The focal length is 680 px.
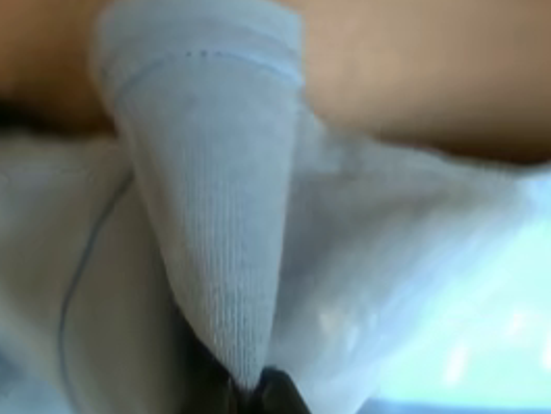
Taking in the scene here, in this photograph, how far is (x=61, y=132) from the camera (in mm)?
319

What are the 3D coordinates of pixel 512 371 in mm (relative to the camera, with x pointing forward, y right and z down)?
(374, 127, 87)

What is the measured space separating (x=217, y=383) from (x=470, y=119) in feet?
0.957

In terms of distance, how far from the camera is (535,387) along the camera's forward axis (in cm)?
37.8

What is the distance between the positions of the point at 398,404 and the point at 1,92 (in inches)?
10.09

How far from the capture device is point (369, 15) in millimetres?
332

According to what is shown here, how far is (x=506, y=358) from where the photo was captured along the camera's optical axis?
371mm

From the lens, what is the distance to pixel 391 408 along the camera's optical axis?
1.201 ft

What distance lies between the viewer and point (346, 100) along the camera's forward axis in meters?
0.336

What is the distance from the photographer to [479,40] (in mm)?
342

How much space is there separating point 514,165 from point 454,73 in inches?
2.30

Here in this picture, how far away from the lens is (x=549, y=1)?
344mm

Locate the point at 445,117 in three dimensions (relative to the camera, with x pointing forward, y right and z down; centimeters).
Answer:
(34.7, 8.7, -4.6)

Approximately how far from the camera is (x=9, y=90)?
1.024 feet

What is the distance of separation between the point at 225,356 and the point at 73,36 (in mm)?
253

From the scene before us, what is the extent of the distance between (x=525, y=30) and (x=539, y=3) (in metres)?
0.016

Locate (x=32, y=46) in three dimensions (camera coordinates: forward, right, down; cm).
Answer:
(31.0, -11.5, -7.6)
